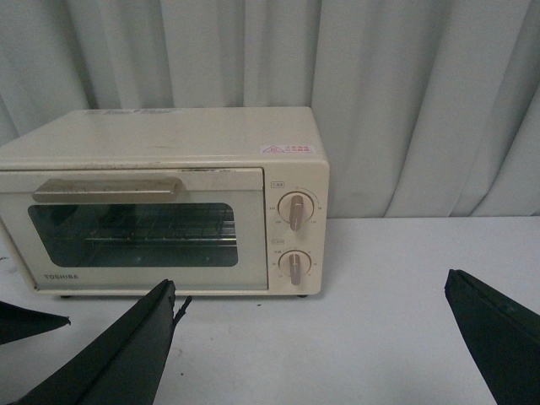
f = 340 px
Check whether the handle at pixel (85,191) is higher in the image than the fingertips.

Yes.

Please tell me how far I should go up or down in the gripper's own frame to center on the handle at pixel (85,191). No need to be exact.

7 cm down.

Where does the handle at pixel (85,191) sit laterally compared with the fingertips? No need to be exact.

18 cm to the left.

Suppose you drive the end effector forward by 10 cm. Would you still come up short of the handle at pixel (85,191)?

yes

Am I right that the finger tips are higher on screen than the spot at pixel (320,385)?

Yes.

